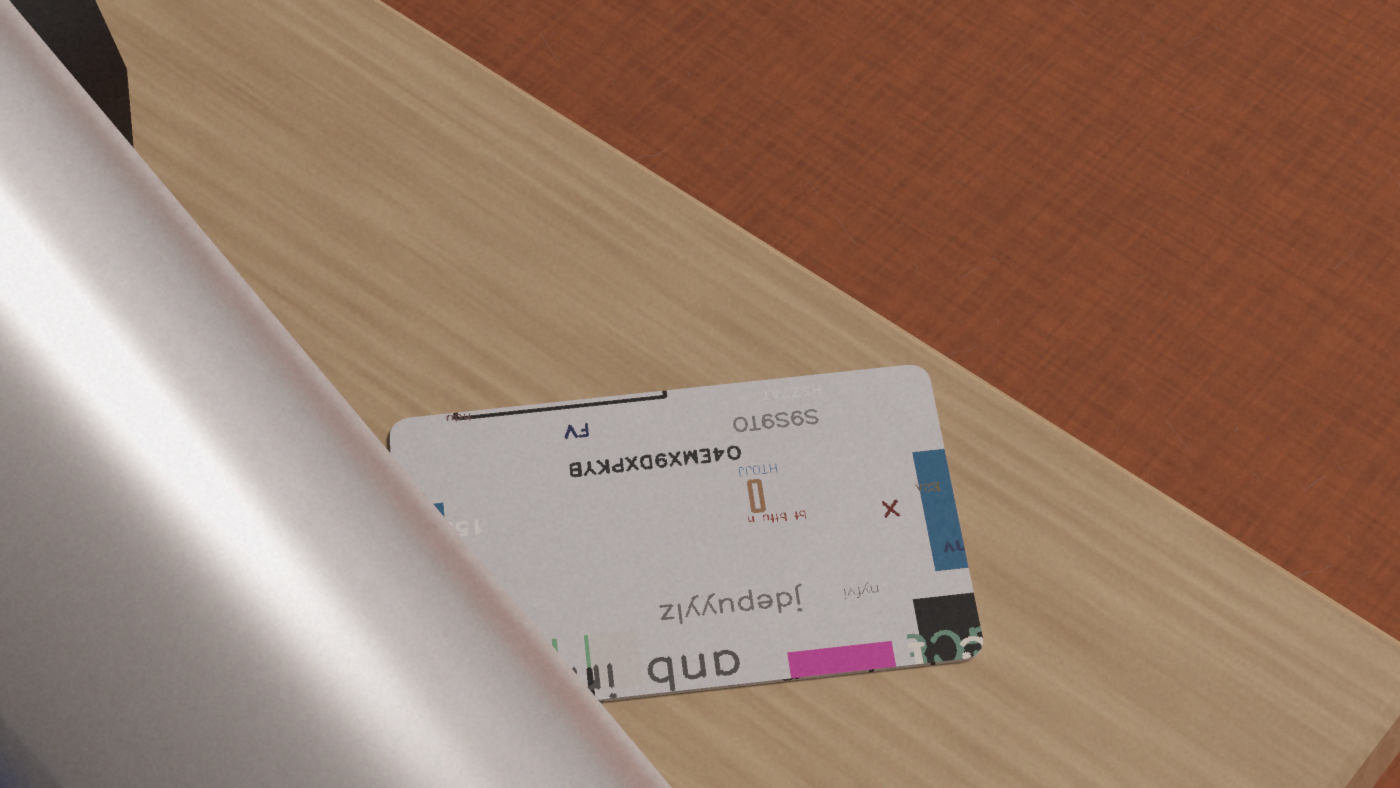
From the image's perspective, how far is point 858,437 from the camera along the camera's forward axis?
1.352 feet

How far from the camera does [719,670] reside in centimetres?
38.9

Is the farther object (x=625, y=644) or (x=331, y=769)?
(x=625, y=644)

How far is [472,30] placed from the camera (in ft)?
5.360

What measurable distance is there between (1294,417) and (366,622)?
4.359 feet

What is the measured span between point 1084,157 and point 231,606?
142.9 cm

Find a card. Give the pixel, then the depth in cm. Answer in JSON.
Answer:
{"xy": [715, 528], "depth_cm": 40.3}

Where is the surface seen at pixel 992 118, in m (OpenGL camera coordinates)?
(0.176, 0.166, -1.583)

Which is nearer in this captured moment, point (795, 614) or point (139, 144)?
point (795, 614)

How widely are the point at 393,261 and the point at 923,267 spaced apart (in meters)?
1.100

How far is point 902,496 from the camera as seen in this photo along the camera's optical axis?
40.6cm

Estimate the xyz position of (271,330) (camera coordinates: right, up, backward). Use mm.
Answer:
(-30, 4, -183)

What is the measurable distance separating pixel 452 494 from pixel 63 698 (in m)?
0.242

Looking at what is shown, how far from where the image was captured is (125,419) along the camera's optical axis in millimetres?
168

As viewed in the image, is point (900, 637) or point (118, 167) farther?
point (900, 637)

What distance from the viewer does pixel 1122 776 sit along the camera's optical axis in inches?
14.89

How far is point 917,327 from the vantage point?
149.5 centimetres

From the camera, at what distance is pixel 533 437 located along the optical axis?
1.356 feet
